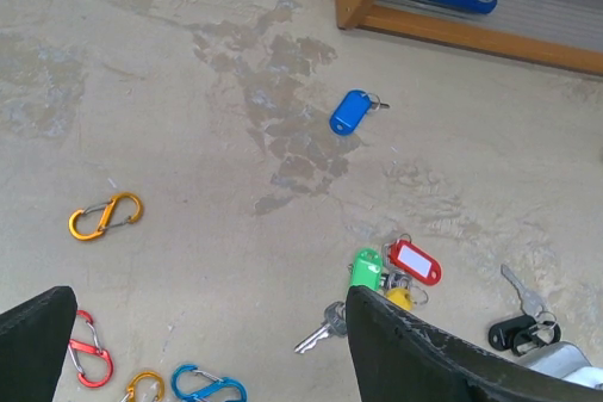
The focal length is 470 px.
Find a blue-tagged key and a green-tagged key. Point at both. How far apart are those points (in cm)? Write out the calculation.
Blue-tagged key: pixel (356, 104), depth ~ 39.2 cm
Green-tagged key: pixel (367, 263), depth ~ 35.6 cm
Difference in the image plane ~ 13.1 cm
Depth difference = 39.2 - 35.6 = 3.6 cm
Straight-line distance = sqrt(difference in the image plane**2 + depth difference**2) = sqrt(13.1**2 + 3.6**2) = 13.6 cm
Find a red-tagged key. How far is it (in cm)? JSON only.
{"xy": [404, 255], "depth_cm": 36.5}
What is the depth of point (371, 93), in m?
0.41
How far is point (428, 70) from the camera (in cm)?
42.9
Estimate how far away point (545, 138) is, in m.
0.44
